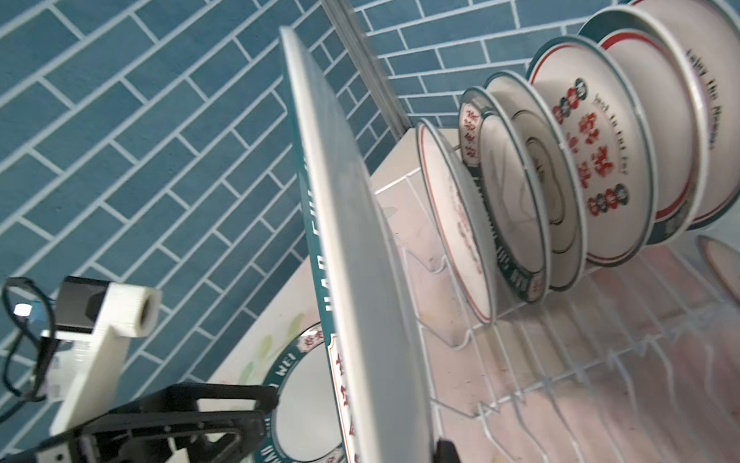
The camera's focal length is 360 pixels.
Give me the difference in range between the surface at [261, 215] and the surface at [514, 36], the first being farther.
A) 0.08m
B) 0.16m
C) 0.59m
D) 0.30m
B) 0.16m
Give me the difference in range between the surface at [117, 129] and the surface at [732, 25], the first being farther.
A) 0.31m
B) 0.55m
A) 0.31m
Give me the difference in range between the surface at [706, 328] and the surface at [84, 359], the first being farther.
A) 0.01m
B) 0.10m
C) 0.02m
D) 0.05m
D) 0.05m
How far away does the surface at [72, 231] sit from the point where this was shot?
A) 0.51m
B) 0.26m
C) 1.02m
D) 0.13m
A) 0.51m
